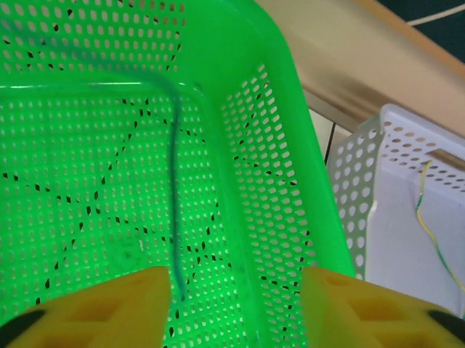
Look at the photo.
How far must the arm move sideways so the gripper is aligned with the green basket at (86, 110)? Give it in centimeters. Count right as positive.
-12.7
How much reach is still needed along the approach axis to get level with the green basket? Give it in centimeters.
17.4
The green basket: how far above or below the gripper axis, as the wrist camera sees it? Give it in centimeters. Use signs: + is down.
-1.4
